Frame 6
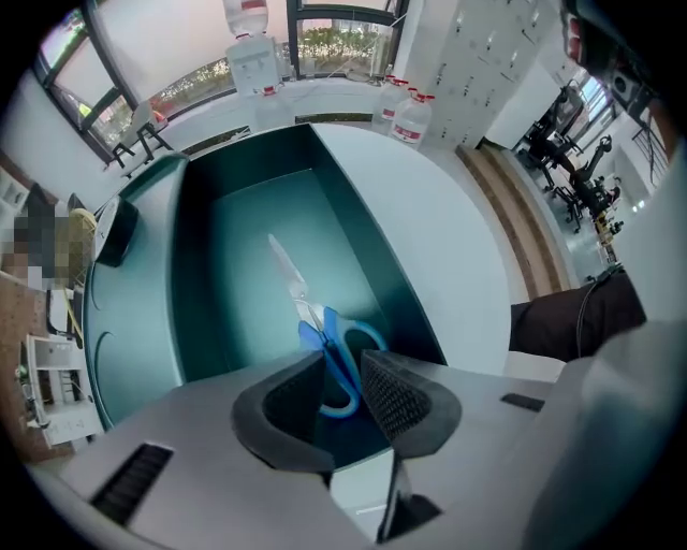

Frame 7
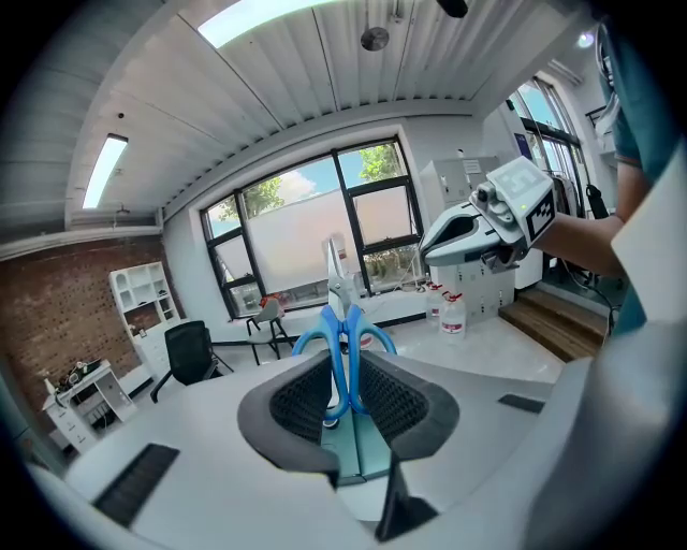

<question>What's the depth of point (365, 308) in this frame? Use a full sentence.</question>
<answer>From the lens, point (365, 308) is about 236 cm away.</answer>
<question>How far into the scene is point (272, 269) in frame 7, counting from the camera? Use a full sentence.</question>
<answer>The distance between the lens and point (272, 269) in frame 7 is 275 cm.</answer>
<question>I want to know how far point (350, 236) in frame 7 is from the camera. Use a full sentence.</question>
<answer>The camera sees point (350, 236) in frame 7 at a depth of 252 cm.</answer>
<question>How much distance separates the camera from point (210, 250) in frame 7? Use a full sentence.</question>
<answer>Measured from the camera, point (210, 250) in frame 7 is 270 cm away.</answer>
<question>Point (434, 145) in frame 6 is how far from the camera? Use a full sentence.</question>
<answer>The distance between the lens and point (434, 145) in frame 6 is 134 cm.</answer>
